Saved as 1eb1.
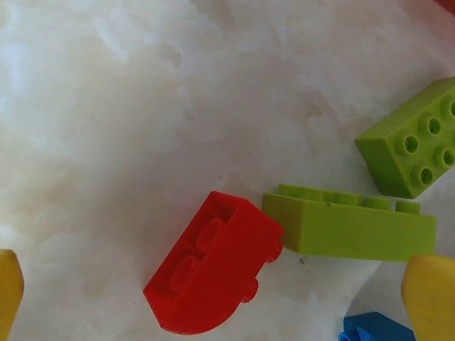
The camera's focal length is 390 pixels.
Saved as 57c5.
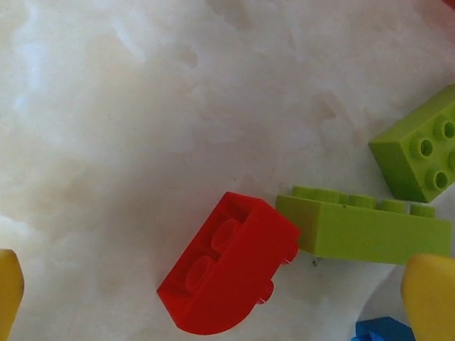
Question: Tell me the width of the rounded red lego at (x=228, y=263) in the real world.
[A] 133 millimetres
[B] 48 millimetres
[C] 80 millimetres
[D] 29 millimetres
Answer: [B] 48 millimetres

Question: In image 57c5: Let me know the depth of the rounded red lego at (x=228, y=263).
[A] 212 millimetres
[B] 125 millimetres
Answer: [B] 125 millimetres

